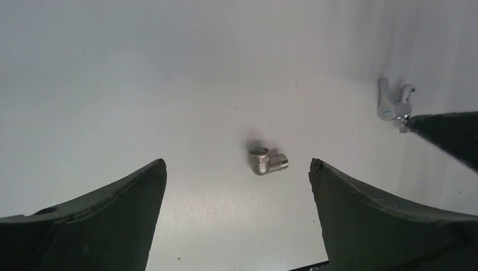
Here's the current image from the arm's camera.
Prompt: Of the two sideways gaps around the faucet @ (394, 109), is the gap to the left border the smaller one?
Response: no

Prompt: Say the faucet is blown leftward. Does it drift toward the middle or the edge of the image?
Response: the middle

